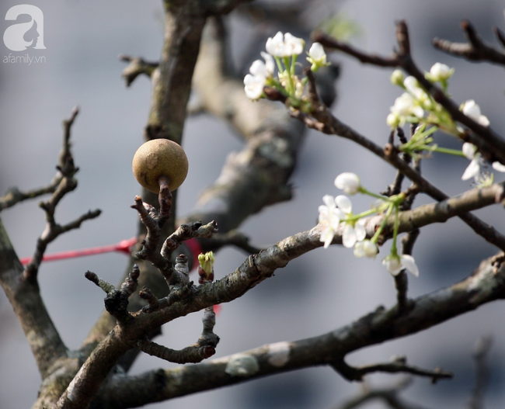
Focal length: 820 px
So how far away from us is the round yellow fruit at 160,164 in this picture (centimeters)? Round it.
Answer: 47
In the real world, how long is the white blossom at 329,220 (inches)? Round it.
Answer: 1
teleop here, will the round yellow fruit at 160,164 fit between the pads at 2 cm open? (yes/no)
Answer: No.
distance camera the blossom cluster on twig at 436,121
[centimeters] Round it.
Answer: 40
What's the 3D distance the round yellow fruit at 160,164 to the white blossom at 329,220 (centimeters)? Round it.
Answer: 11
